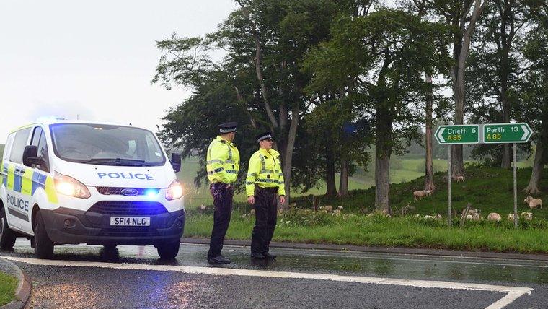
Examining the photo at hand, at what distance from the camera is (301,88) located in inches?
1849

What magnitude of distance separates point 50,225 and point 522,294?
6135 mm

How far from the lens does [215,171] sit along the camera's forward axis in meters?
10.4

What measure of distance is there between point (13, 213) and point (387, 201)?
102 ft

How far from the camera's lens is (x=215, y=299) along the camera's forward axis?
7.56 meters

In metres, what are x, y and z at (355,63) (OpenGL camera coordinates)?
(4.33, 4.88, -39.78)

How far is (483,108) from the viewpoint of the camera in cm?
5243

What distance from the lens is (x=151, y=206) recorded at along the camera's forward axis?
10.3 meters

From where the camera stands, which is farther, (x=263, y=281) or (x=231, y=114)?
(x=231, y=114)

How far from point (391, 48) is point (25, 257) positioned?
106 feet

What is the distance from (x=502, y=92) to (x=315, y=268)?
146ft

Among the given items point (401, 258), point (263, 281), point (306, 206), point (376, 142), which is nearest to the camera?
point (263, 281)

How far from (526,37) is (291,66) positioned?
1625 cm

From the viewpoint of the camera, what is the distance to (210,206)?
1387 inches

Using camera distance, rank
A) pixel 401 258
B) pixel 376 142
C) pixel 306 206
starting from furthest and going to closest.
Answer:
pixel 306 206
pixel 376 142
pixel 401 258

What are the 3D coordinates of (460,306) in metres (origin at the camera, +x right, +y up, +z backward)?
(1.83, -1.49, -7.31)

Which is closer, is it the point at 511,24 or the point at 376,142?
the point at 376,142

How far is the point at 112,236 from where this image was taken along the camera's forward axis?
9.96 metres

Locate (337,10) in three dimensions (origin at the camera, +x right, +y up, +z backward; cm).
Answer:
(379, 866, -4477)

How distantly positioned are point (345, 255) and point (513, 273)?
2.94 metres

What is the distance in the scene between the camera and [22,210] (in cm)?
1130

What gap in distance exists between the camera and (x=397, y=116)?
132 ft

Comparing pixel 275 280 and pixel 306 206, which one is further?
pixel 306 206
